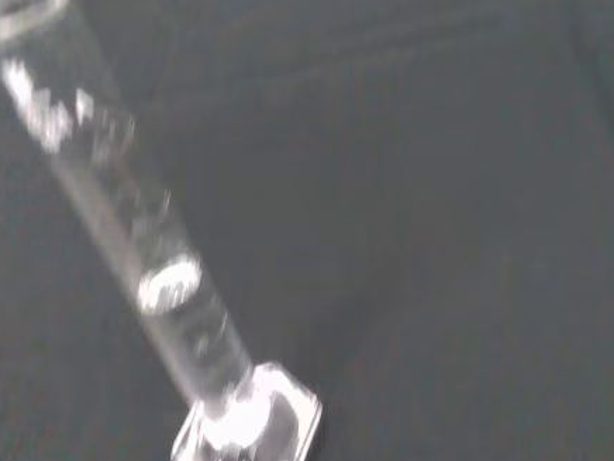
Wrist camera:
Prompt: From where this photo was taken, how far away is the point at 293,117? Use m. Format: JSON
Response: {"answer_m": 0.51}

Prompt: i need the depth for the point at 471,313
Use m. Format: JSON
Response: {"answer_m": 0.37}

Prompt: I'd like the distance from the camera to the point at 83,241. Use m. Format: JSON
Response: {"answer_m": 0.48}

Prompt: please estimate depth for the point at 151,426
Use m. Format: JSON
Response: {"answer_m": 0.37}

